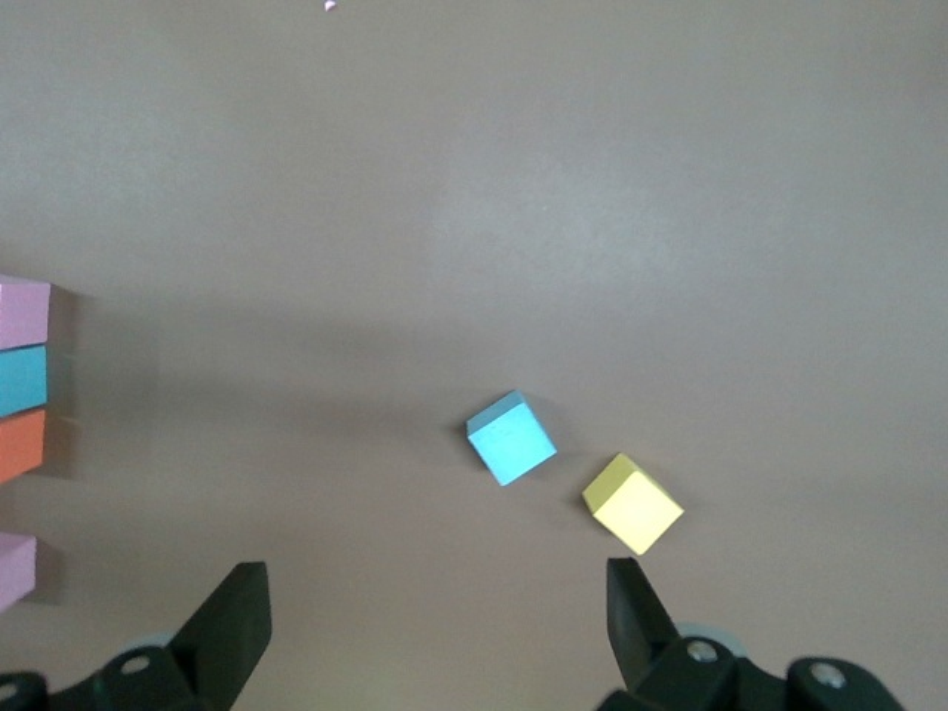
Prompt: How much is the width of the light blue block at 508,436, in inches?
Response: 2.4 inches.

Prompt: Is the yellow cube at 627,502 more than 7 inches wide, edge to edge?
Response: No.

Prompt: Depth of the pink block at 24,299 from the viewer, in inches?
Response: 20.8 inches.

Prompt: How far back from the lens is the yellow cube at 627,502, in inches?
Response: 21.4 inches.

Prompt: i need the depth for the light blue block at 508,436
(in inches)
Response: 21.0 inches.

